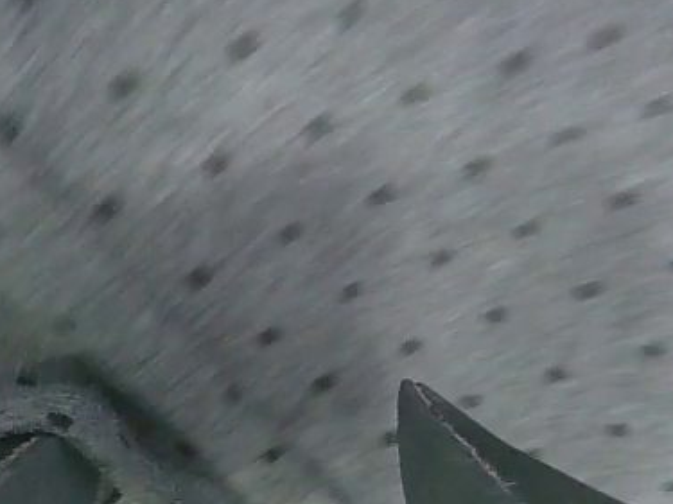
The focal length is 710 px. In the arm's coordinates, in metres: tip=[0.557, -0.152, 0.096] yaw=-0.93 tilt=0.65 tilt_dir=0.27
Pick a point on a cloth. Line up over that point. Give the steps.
Cloth: at (176, 162)
Where the gripper would land: (249, 401)
Error right in the image ≈ -0.014 m
Error up in the image ≈ 0.050 m
Image right, in the arm's axes = (cos(yaw), sin(yaw)) = (cos(-0.93), sin(-0.93)) = (0.598, -0.802)
Image up, in the arm's axes = (-sin(yaw), cos(yaw)) = (0.802, 0.598)
Move = error right · image right + error up · image up = -0.014 · (0.598, -0.802) + 0.050 · (0.802, 0.598) = (0.032, 0.041) m
Target = tip + move = (0.557, -0.152) + (0.032, 0.041) = (0.589, -0.111) m
Distance to move = √(0.032² + 0.041²) = 0.052 m
Lined up to begin with (within 0.02 m)? 0.052 ≥ 0.02, so no
